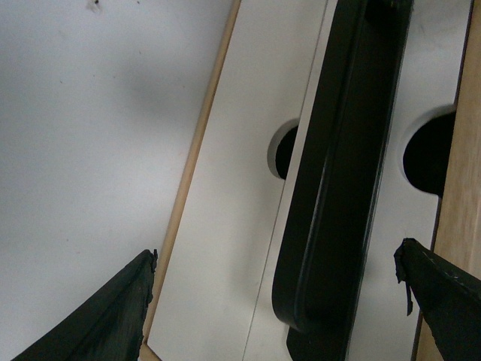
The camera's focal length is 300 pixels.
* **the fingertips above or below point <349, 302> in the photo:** Above.
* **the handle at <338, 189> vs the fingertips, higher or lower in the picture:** Higher.
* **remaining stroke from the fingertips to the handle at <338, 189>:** 3 centimeters.
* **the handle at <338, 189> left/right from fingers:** 3 centimeters right.
